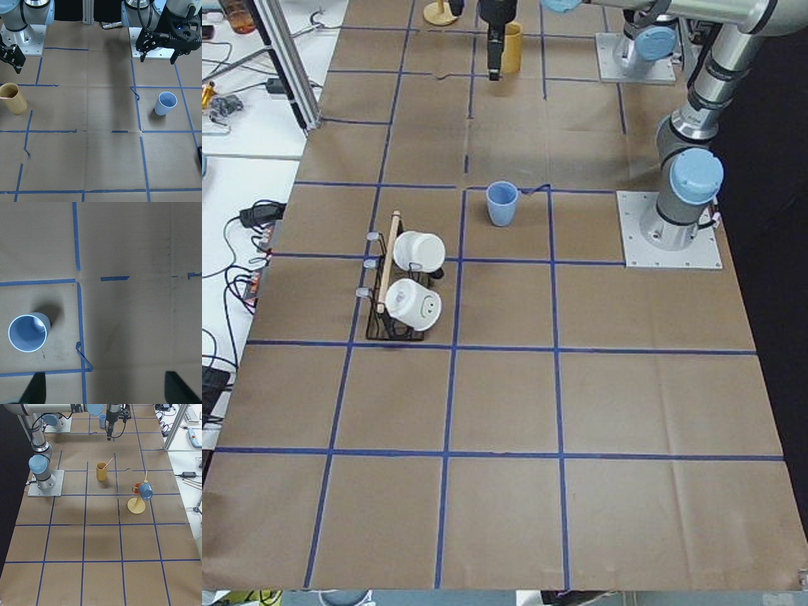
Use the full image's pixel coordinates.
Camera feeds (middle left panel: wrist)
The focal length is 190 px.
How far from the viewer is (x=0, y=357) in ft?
1.635

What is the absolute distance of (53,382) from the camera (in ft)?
1.693

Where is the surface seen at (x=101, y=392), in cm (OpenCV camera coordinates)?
(0.2, 24.2, 52.8)

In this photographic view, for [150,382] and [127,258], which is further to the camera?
[150,382]

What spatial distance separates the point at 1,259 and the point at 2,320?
0.500 feet

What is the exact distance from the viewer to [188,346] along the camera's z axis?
1.734ft

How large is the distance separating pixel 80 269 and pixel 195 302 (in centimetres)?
30.8

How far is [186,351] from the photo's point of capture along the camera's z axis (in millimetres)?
530

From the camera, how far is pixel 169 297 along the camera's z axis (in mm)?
508

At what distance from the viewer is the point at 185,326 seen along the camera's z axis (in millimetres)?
521

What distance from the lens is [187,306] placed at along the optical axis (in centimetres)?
51.4

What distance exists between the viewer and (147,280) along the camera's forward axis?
1.639 ft

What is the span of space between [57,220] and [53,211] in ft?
0.076

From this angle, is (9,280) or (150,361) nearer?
(9,280)

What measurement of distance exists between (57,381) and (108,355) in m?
0.151

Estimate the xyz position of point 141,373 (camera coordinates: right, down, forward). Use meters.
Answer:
(0.108, 0.188, 0.529)

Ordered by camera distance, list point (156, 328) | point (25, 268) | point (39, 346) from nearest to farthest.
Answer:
point (39, 346) → point (25, 268) → point (156, 328)

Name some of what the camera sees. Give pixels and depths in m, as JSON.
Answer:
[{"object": "table", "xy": [144, 328], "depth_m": 0.514}]
